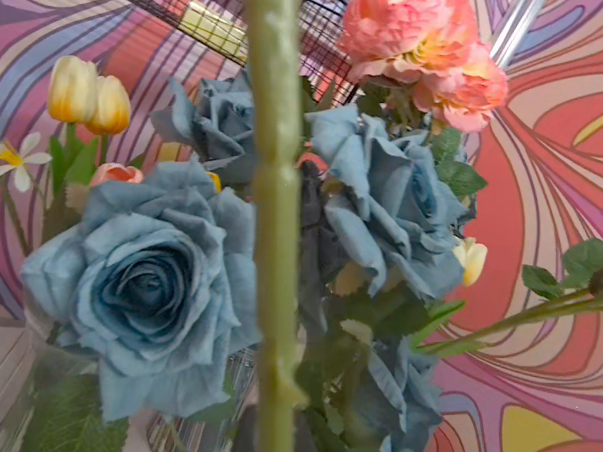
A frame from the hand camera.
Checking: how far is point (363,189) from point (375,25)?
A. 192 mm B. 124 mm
B. 124 mm
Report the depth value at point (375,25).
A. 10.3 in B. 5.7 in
A. 10.3 in
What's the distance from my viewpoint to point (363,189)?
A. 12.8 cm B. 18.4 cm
B. 18.4 cm
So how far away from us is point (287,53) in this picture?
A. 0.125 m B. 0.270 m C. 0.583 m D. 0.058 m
D. 0.058 m
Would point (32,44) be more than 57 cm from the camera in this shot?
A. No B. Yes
A. No
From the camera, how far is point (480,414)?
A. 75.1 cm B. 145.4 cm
A. 75.1 cm
